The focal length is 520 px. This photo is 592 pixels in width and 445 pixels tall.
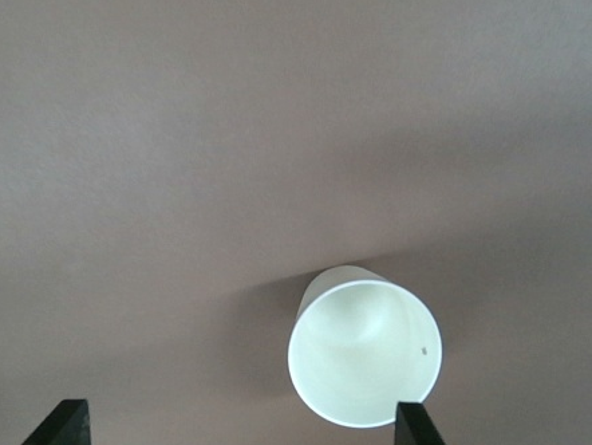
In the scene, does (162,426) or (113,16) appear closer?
(113,16)

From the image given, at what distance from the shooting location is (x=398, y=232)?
337 mm

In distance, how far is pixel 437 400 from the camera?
13.96 inches

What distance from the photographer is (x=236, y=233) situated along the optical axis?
335 millimetres

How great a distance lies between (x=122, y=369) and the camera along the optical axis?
346mm

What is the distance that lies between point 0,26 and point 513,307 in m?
0.372

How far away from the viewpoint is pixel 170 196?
330 millimetres

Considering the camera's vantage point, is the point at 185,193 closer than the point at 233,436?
Yes

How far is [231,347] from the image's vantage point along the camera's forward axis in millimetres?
346

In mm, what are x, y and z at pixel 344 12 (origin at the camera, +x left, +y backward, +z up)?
(-29, -318, 127)

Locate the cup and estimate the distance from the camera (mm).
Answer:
(363, 351), 336 mm

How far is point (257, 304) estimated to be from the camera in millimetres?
342

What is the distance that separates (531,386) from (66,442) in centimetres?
31.6

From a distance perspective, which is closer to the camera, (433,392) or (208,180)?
(208,180)

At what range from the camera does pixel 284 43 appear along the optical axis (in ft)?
1.047

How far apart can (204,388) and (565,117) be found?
0.292 m

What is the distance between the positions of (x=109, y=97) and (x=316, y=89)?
130mm

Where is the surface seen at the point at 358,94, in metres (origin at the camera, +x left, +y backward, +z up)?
(-0.038, -0.325, 0.079)
